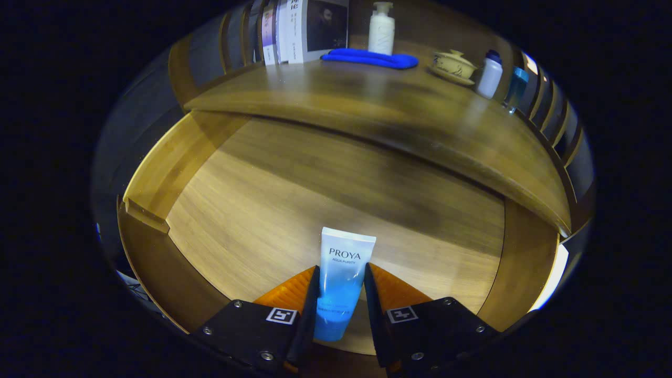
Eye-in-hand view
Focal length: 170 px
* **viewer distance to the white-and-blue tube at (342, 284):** 12cm.
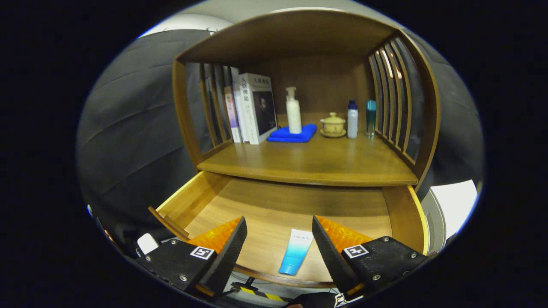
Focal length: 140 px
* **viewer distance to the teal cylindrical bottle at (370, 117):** 36cm.
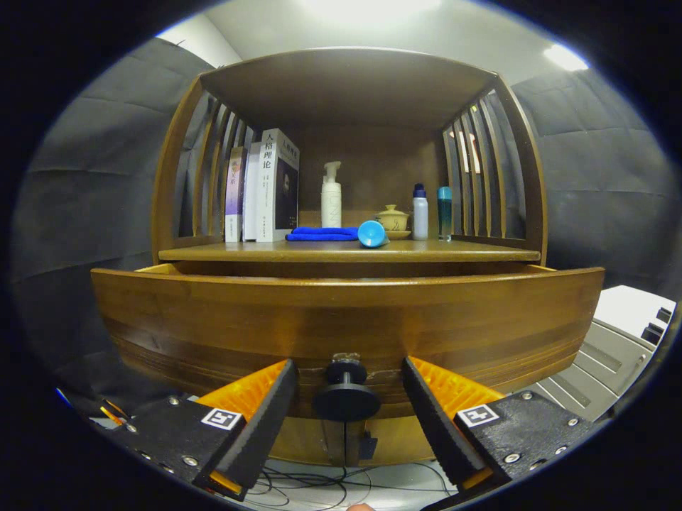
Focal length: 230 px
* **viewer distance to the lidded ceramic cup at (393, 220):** 47cm.
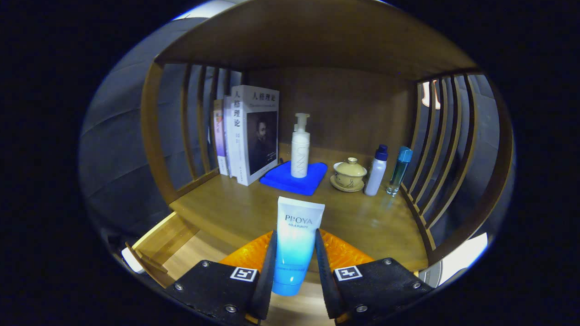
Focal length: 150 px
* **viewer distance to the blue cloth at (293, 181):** 35cm.
